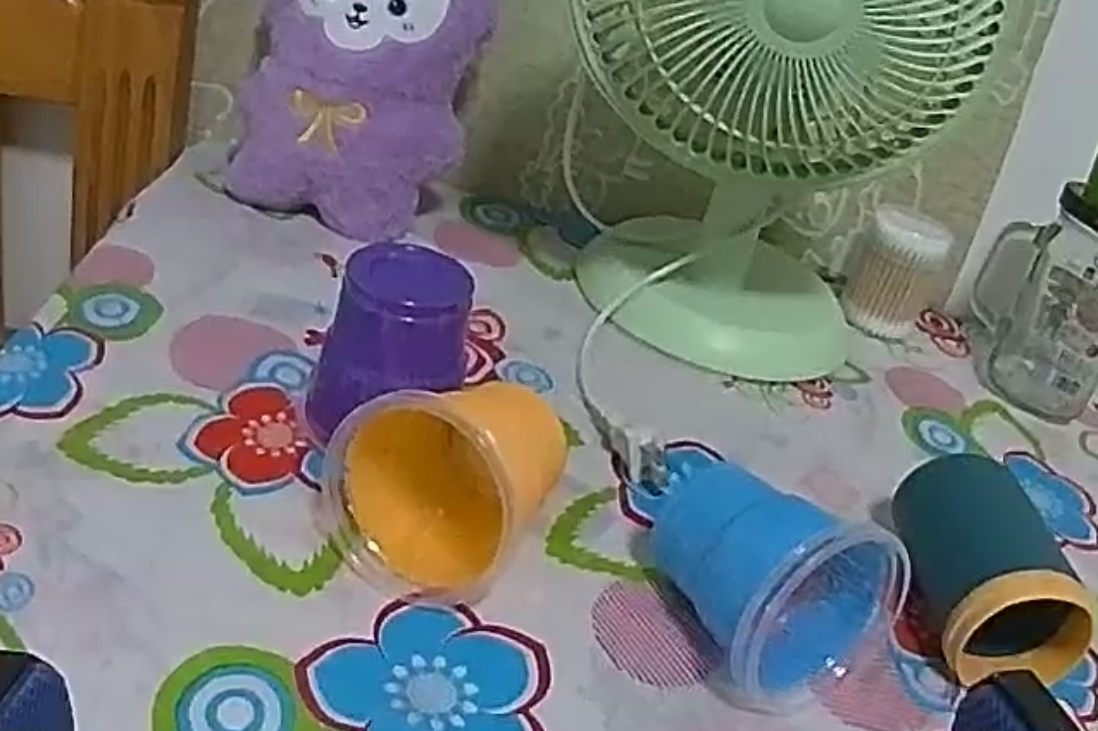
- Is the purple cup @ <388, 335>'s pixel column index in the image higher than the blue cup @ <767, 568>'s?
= no
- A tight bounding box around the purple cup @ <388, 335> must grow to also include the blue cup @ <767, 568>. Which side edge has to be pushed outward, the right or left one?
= right
